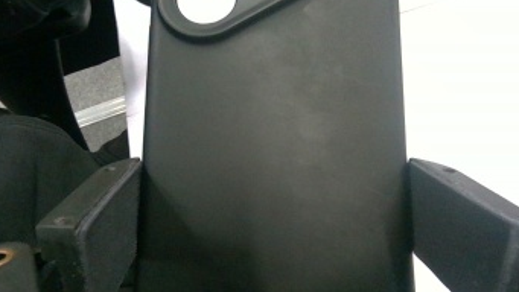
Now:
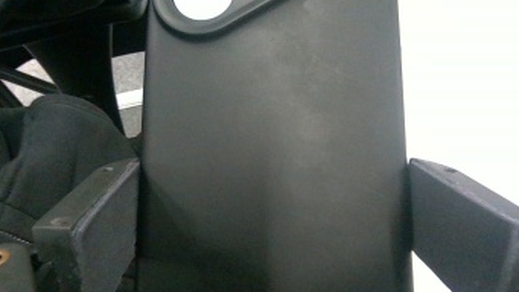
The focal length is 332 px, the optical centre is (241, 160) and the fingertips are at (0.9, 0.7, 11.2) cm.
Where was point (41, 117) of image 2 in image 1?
out of view
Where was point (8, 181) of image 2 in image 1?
out of view
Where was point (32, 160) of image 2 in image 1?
out of view
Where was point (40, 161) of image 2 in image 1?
out of view
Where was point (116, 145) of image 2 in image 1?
[78, 161]
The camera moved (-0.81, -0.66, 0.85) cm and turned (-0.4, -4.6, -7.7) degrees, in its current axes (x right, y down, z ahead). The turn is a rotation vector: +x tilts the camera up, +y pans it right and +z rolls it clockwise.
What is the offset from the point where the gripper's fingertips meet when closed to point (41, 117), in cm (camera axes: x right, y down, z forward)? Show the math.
In image 1: out of view, so can't triangulate
Estimated depth ≈ 24.4 cm
Right of the camera = (x − centre x) × depth / focal length = (41 − 241) × 24.4 / 332 = -14.7 cm
Down from the camera = (y − centre y) × depth / focal length = (117 − 160) × 24.4 / 332 = -3.2 cm
From the fingertips = (right, down, depth) − fingertips = (-14.7, -3.2, 24.4) − (0.9, 0.7, 11.2) = (-15.6, -3.9, 13.2) cm
Between the fingers? no
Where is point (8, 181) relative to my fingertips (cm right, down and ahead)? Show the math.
In image 1: out of view, so can't triangulate
Estimated depth ≈ 18.8 cm
Right of the camera = (x − centre x) × depth / focal length = (8 − 241) × 18.8 / 332 = -13.2 cm
Down from the camera = (y − centre y) × depth / focal length = (181 − 160) × 18.8 / 332 = 1.2 cm
From the fingertips = (right, down, depth) − fingertips = (-13.2, 1.2, 18.8) − (0.9, 0.7, 11.2) = (-14.1, 0.5, 7.6) cm
Between the fingers? no
